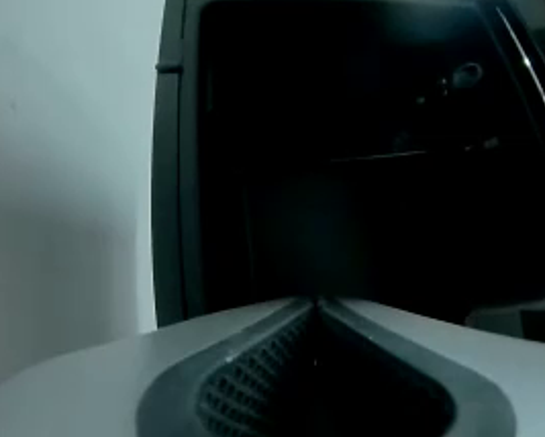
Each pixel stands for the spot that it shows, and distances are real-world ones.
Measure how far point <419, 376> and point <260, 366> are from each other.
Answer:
That's roughly 1.7 in.
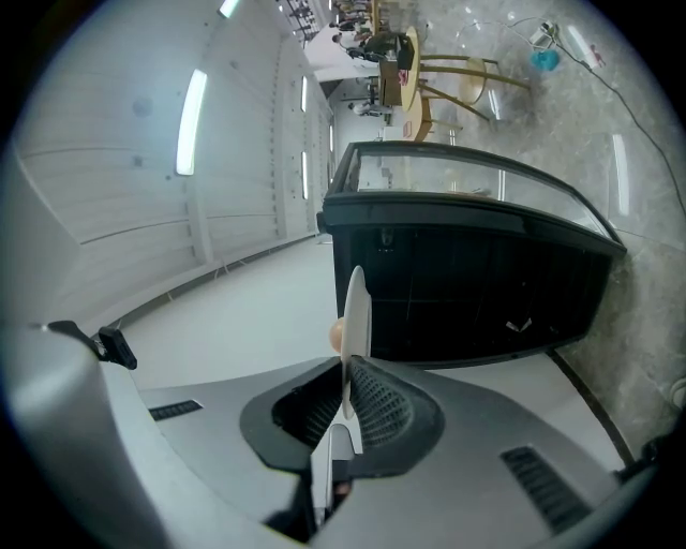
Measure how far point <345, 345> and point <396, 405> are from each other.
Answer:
That's roughly 1.9 in.
